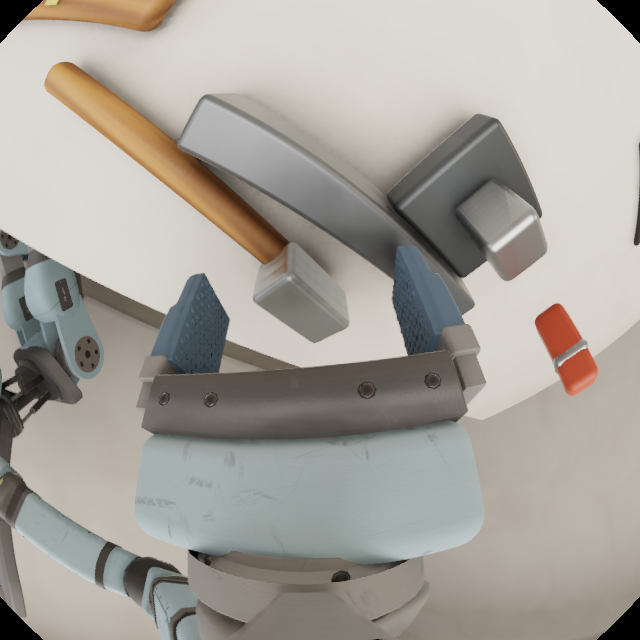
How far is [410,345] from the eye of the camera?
0.358 feet

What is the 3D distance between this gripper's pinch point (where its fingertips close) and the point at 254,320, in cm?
14.6

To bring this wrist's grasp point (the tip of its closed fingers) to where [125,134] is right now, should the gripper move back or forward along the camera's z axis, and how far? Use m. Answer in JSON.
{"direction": "back", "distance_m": 0.045}

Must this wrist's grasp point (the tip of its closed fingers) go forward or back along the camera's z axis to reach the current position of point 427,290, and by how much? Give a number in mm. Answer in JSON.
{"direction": "back", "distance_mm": 40}

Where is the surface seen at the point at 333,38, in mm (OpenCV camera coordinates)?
(8, -157, 79)

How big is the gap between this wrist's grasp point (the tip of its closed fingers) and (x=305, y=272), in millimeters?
27

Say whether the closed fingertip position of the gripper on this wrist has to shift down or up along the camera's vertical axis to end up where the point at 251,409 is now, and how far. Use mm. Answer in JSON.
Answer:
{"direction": "down", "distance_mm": 41}

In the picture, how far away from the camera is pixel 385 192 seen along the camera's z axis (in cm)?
16.0

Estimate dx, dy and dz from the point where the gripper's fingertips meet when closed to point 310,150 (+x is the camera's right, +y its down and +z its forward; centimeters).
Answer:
(0.5, -5.8, -3.3)

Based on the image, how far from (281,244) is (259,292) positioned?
36mm

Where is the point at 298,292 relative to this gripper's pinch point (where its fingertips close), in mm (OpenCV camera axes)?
(-4, 1, 20)

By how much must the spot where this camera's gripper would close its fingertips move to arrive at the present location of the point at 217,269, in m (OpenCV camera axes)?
(-0.080, -0.026, 0.077)

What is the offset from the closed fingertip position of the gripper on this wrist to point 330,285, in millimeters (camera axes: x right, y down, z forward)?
(16, -7, 48)

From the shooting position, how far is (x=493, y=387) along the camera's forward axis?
466 millimetres

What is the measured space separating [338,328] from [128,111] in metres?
0.199

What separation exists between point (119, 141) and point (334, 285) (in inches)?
6.91

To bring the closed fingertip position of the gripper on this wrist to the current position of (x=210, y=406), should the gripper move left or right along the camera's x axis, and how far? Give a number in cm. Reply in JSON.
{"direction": "left", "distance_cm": 2.2}

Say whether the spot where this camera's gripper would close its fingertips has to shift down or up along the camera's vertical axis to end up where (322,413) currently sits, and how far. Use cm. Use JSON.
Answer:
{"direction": "down", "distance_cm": 4.1}

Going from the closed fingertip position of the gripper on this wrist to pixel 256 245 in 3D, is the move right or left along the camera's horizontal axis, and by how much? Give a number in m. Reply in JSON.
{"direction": "left", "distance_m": 0.032}

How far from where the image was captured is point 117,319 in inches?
49.71
